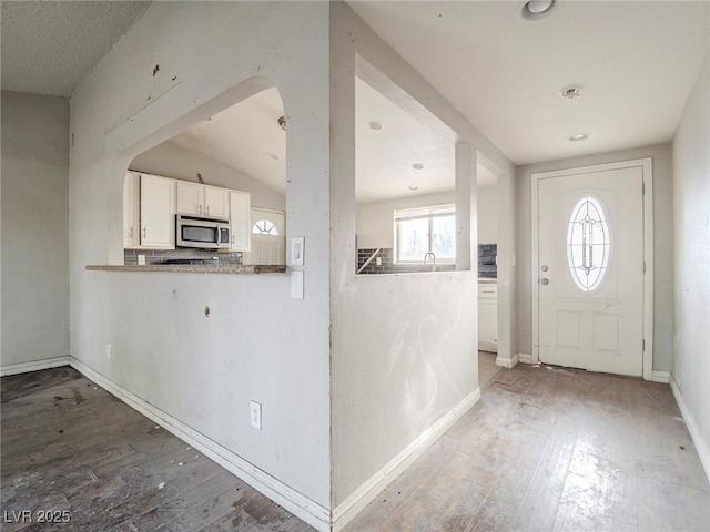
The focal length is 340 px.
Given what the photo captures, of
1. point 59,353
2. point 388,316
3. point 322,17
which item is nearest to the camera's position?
point 322,17

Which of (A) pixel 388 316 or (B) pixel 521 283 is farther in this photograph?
(B) pixel 521 283

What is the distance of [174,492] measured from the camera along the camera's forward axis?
5.40ft

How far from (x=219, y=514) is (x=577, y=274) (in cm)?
378

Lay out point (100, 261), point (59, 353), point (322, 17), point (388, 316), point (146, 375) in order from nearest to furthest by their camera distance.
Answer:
point (322, 17), point (388, 316), point (146, 375), point (100, 261), point (59, 353)

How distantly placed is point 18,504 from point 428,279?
2.32m

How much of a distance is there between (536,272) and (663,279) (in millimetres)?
1075

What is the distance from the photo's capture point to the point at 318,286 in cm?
142

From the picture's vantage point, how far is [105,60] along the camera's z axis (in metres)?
3.03

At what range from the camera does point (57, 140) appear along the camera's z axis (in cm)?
364

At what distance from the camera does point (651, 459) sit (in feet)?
6.38

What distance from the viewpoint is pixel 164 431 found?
7.31 feet

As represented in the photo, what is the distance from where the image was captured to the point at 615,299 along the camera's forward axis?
345cm

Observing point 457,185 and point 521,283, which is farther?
point 521,283

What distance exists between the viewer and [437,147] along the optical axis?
3.71 m

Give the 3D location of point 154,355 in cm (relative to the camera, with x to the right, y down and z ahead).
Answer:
(-139, 62, 238)

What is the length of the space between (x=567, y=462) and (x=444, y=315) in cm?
105

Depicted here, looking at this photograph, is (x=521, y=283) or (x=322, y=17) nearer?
(x=322, y=17)

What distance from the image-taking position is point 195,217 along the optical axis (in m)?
4.26

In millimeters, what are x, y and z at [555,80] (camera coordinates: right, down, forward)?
(1272, -1181, 2172)

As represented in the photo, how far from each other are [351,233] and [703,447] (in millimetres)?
2319

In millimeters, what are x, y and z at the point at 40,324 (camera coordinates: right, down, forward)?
(-3283, 608, 3568)

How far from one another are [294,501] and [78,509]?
98 cm
